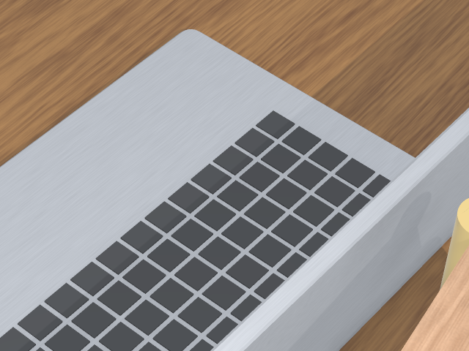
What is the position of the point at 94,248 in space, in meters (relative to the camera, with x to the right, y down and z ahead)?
(-0.074, 0.038, 0.769)

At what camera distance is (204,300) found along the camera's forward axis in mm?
748

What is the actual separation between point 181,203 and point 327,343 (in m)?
0.144

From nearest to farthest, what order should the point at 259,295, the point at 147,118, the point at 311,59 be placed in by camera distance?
1. the point at 259,295
2. the point at 147,118
3. the point at 311,59

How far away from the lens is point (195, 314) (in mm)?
740

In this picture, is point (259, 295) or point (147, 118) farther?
point (147, 118)

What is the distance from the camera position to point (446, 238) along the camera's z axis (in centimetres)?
79.2

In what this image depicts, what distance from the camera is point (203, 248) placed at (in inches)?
30.31

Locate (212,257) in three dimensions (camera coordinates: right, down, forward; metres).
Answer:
(-0.011, 0.043, 0.766)

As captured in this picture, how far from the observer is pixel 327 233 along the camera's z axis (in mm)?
782

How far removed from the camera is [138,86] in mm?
855

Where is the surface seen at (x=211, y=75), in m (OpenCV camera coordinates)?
(-0.014, -0.059, 0.863)

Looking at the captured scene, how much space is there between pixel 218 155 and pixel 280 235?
2.68 inches

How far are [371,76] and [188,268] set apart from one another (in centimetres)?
19.8

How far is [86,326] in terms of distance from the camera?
0.732m

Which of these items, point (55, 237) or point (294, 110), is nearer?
point (55, 237)

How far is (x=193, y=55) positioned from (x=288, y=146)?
0.093 m

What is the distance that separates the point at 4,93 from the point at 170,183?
129 millimetres

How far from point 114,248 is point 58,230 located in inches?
1.30

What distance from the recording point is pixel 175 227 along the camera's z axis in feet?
2.561

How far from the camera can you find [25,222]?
779 millimetres

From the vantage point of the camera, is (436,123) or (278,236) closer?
(278,236)

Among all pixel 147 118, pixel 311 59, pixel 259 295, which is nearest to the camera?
pixel 259 295
